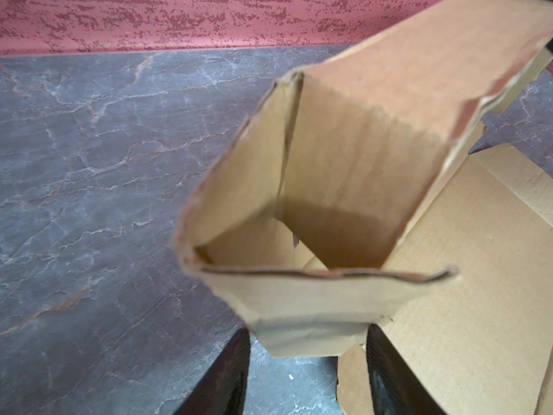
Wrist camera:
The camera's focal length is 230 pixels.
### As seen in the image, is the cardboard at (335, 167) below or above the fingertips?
Above.

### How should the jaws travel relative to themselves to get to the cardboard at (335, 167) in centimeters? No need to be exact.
1cm to the right, 7cm up and 0cm forward.

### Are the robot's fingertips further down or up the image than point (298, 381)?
Up.

